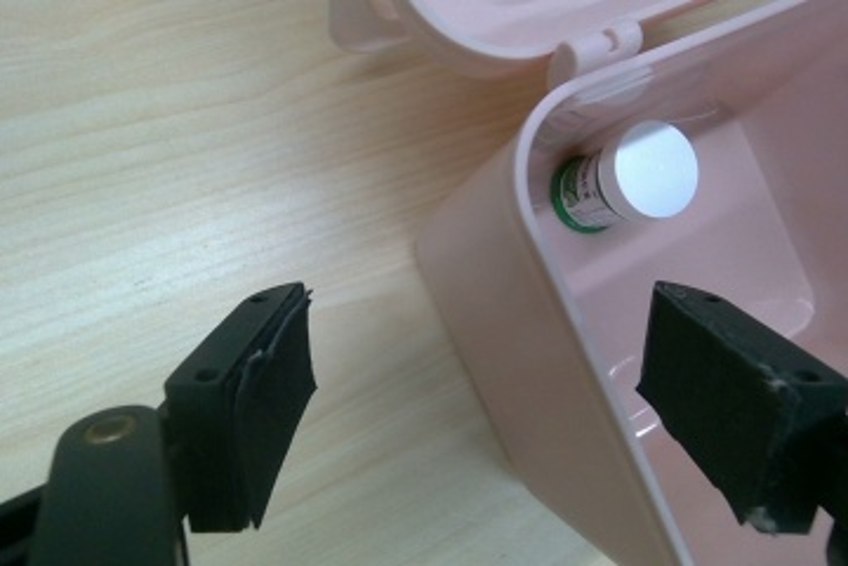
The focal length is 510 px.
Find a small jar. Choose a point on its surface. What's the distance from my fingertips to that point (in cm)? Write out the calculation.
Where the fingertips would meet: pixel (470, 317), depth ≈ 11.4 cm
Small jar: pixel (630, 182), depth ≈ 20.1 cm
Forward = object depth - fingertip depth = 20.1 - 11.4 = 8.7 cm
Right of the fingertips ≈ 7.1 cm
Down from the fingertips ≈ -4.7 cm
Distance = sqrt(forward^2 + right^2 + down^2) = sqrt(8.7^2 + 7.1^2 + (-4.7)^2) = 12.2 cm
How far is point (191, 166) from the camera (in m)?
0.215
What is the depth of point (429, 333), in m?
0.237
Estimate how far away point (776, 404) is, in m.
0.067
